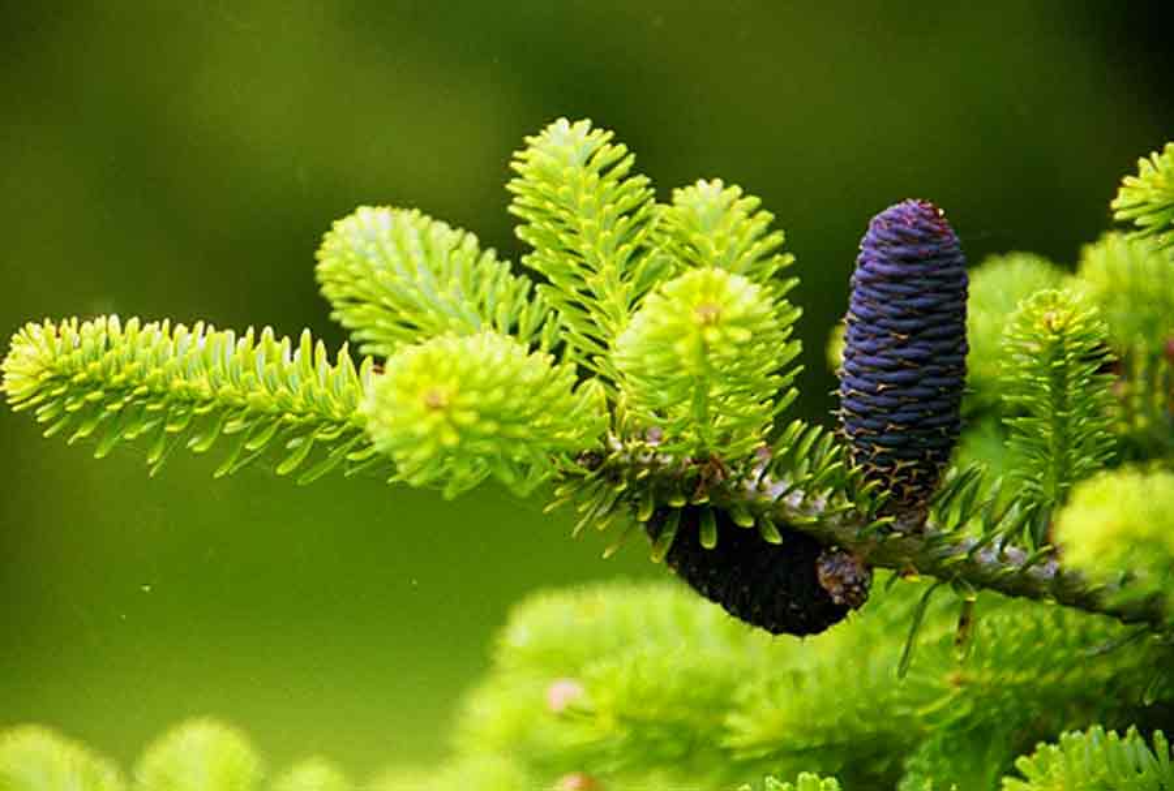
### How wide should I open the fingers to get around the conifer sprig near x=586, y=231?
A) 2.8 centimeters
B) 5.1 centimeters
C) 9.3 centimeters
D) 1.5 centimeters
A

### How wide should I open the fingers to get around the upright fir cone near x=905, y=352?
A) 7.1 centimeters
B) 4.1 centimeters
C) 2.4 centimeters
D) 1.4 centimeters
C

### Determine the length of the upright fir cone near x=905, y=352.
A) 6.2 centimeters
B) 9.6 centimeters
A

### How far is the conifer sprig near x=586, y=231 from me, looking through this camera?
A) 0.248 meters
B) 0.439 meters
B

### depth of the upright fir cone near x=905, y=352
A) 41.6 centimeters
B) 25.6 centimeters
A

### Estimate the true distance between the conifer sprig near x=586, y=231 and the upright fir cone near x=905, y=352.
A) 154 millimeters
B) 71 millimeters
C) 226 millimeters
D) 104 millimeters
B

